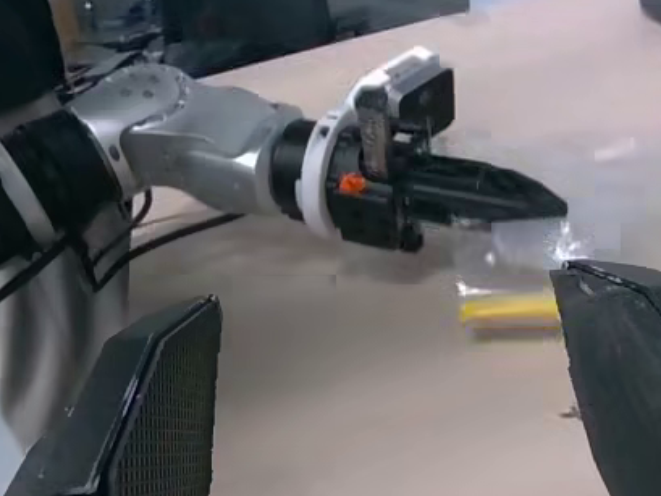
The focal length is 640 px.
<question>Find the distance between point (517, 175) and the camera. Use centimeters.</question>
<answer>30.3cm</answer>
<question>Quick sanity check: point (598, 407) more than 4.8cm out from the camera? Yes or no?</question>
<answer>yes</answer>
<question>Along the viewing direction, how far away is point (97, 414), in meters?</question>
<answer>0.066m</answer>
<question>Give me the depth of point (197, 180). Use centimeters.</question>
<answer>34.7cm</answer>
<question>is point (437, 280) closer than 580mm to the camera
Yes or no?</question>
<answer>yes</answer>
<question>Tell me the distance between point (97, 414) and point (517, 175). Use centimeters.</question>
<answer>26.8cm</answer>
